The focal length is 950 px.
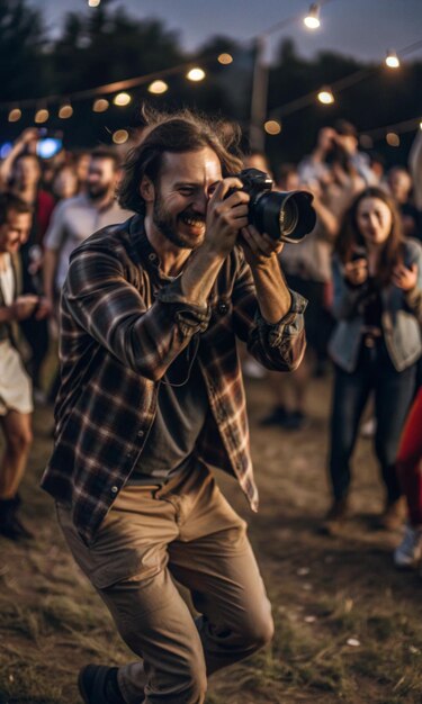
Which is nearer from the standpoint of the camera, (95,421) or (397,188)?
(95,421)

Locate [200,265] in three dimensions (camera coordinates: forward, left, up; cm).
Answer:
(246, 3, 22)

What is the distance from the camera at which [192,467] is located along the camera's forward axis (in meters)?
3.11

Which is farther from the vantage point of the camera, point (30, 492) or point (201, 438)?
point (30, 492)

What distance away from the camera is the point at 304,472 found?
6.71 metres

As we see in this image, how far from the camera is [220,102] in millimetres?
20500

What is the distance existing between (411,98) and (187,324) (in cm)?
1768

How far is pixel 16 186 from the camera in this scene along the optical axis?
7.34 m

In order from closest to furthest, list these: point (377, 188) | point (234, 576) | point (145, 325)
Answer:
point (145, 325) < point (234, 576) < point (377, 188)

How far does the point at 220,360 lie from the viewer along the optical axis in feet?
9.76

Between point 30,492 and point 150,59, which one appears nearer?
point 30,492

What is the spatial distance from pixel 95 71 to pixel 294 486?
1660cm

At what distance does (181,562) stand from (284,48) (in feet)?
76.6

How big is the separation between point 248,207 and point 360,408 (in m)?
3.15

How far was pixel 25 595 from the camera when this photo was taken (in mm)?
4465

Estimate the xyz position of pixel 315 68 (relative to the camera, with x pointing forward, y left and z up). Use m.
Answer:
(23.92, -2.63, 7.15)

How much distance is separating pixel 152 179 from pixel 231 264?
37cm

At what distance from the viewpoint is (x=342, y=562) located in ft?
16.9

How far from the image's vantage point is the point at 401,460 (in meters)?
4.70

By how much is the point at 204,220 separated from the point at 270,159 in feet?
56.3

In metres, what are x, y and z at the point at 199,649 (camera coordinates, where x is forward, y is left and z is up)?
(2.77, 0.03, -0.87)

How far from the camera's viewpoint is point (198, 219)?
9.04 ft

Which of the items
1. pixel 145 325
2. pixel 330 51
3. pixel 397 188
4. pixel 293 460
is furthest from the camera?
pixel 330 51
